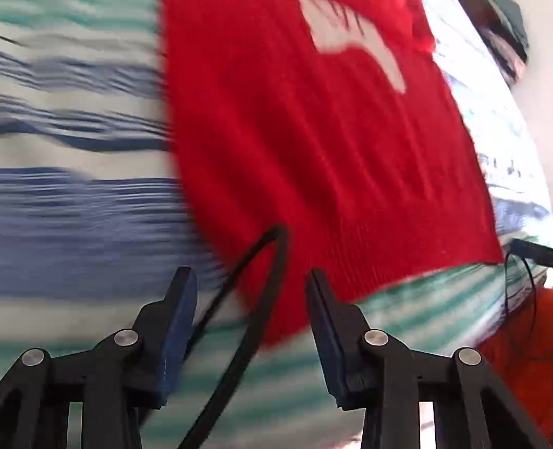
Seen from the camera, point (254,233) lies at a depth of 16.2cm.
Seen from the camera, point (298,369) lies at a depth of 16.0cm.
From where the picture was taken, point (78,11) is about 13.3cm away.
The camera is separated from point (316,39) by 23.5cm.
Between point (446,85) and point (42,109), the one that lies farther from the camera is point (446,85).
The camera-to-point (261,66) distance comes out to 19.7cm.
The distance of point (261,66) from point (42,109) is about 14.1cm.
